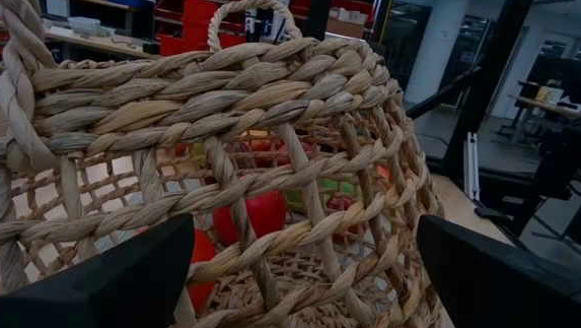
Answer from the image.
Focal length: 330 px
Seen from the camera, the basket wall at (208, 141) lies at a depth of eleven centimetres.
The surface at (313, 230) appears at a camera distance of eleven centimetres.
The surface at (211, 9) sits two hundred thirty-three centimetres from the camera.
Depth-wise, of the surface at (93, 225) and the surface at (260, 210), the nearer is the surface at (93, 225).
Looking through the camera, the surface at (166, 70) is about twelve centimetres away.
Going straight from the surface at (313, 230) to the basket wall at (208, 141) covers five centimetres.
Of the two, the surface at (98, 37) and the surface at (17, 116), the one nearest the camera is the surface at (17, 116).
